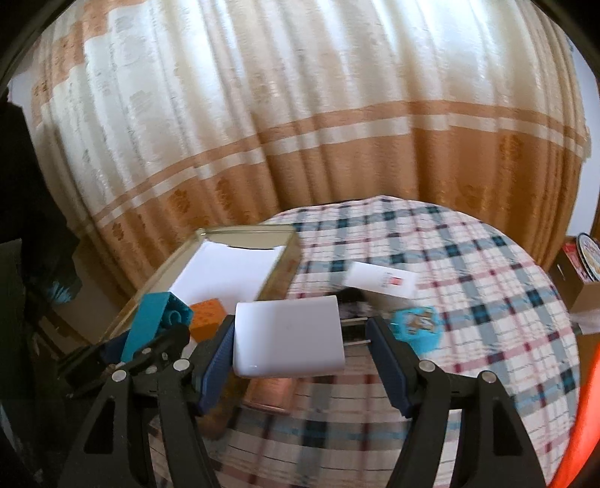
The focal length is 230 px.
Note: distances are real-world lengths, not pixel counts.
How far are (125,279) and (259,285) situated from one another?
0.980m

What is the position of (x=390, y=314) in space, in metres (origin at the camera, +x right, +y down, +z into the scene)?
(0.092, 0.058, 0.224)

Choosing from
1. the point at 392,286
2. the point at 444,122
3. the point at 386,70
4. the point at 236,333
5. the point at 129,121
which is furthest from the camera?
the point at 129,121

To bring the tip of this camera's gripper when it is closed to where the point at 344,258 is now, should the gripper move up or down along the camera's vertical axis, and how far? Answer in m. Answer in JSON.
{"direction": "up", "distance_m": 0.036}

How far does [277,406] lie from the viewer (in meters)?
0.162

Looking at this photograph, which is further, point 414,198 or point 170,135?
point 170,135

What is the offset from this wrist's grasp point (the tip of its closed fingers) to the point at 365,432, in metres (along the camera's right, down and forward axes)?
(0.049, 0.101, 0.011)

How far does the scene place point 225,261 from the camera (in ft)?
1.189

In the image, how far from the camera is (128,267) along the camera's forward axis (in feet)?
2.632

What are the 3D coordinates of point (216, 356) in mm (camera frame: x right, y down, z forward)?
(-34, 39, 81)

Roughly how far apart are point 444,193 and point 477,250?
244 millimetres

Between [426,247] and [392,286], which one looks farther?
[426,247]

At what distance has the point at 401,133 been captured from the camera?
351 millimetres

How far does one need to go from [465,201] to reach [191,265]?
66.2 centimetres

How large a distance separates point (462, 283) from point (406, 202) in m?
0.206

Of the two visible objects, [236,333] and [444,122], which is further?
[444,122]

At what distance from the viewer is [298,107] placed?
1.285 ft

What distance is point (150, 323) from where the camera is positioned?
13.8 cm

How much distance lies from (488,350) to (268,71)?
22.26 inches

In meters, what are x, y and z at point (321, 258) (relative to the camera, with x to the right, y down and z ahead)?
(0.028, -0.001, 0.334)

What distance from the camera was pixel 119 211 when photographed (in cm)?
67.3

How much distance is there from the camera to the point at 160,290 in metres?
0.310

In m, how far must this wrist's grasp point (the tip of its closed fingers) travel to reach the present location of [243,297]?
0.185

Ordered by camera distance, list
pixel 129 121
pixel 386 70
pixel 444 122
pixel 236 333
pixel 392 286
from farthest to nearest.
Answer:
1. pixel 129 121
2. pixel 444 122
3. pixel 386 70
4. pixel 392 286
5. pixel 236 333

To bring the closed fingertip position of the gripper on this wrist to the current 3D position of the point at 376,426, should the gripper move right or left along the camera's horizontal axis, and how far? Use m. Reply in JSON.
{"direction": "right", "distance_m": 0.058}

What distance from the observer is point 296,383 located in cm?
18.3

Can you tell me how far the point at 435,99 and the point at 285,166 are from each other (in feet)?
1.184
